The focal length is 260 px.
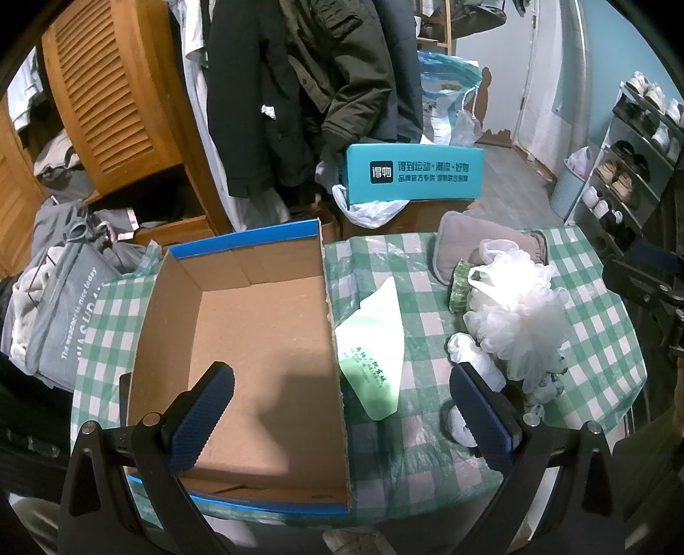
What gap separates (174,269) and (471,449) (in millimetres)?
459

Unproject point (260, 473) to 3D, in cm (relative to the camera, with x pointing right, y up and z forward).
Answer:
(-9.6, -22.3, 24.5)

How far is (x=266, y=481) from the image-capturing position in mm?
239

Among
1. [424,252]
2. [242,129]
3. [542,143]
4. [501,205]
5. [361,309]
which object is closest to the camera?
[361,309]

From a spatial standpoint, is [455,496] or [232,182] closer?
[455,496]

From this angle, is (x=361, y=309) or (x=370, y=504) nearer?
(x=370, y=504)

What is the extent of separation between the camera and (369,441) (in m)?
0.258

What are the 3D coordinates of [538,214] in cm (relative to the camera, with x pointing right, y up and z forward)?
(101.6, 37.3, 102.9)

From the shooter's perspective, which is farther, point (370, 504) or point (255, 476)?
point (255, 476)

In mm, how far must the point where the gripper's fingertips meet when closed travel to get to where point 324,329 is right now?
224

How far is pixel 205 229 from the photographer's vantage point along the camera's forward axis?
779mm

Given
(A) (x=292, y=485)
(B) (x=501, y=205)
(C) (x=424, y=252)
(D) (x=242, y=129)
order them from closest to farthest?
(A) (x=292, y=485) < (C) (x=424, y=252) < (D) (x=242, y=129) < (B) (x=501, y=205)

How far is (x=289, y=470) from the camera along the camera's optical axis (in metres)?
0.248

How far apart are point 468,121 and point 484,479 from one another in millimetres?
734

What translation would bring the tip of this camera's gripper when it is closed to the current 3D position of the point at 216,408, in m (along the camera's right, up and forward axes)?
(-0.048, -0.012, -0.045)

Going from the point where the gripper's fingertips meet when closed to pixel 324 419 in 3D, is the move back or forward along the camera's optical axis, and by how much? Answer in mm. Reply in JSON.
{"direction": "forward", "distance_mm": 155}

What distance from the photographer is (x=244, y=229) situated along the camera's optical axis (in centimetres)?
76.5

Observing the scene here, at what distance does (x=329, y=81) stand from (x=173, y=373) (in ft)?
2.173

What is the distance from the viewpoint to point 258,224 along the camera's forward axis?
0.803 metres

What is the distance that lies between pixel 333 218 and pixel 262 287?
43.6cm

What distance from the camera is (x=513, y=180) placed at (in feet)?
3.924

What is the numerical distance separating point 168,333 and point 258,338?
13.0 centimetres

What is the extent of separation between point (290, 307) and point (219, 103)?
0.469 m

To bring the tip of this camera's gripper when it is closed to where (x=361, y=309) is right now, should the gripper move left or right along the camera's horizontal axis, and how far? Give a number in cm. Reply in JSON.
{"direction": "right", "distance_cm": 2.7}

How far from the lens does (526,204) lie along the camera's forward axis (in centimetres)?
107.3

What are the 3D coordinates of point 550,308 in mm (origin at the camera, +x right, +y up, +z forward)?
(249, -24, 237)

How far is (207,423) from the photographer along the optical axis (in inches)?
3.00
